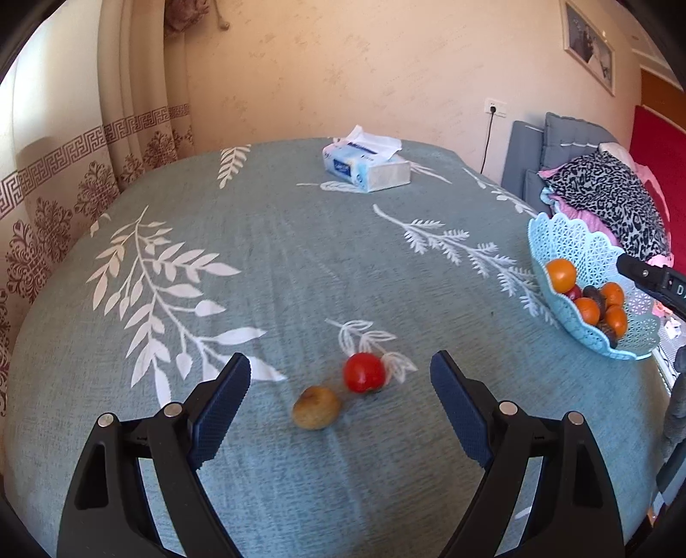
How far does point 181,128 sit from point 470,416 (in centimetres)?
117.8

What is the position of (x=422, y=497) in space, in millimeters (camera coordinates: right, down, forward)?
(46, 118, 105)

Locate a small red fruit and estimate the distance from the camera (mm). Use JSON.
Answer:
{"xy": [365, 372], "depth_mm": 151}

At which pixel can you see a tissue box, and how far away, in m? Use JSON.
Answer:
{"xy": [367, 165], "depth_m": 0.342}

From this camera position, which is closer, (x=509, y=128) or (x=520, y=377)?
(x=520, y=377)

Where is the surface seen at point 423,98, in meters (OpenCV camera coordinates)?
(0.397, -0.878, 0.980)

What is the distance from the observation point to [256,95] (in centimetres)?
84.0

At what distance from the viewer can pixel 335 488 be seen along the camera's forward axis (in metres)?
0.112

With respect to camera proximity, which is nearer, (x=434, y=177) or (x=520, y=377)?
(x=520, y=377)

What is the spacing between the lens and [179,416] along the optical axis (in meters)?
0.063

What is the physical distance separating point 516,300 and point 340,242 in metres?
0.194

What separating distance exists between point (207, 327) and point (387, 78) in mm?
1222

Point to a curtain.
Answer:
(129,107)

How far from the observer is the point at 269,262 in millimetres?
253

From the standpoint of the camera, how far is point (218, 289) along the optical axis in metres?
0.222

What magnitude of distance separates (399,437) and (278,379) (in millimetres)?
87

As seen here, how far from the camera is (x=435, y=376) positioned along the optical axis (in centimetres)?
10.3

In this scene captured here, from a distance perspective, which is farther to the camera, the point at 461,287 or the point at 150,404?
the point at 461,287

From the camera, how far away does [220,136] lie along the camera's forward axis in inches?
35.90

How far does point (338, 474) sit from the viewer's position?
11.9 centimetres

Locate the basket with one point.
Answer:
[575, 241]

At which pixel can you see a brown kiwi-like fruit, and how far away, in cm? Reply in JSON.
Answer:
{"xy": [316, 407], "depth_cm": 13.4}
